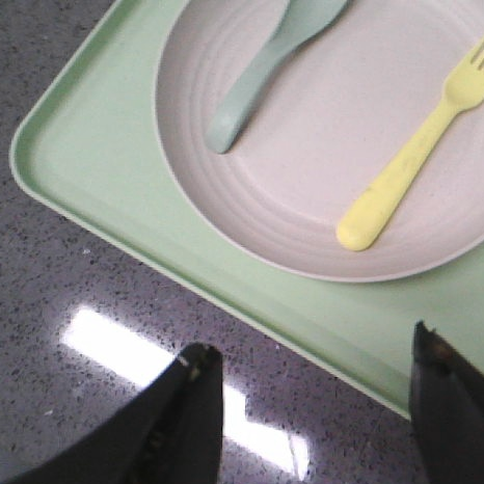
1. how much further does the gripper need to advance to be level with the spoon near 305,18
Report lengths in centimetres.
25.6 centimetres
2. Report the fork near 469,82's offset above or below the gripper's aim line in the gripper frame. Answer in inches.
Up: 2.0 inches
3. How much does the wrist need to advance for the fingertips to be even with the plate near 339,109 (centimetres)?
22.3 centimetres
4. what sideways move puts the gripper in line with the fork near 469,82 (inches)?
Right: 3.7 inches
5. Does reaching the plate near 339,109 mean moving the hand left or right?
Right
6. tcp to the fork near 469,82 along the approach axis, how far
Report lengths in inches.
8.7 inches
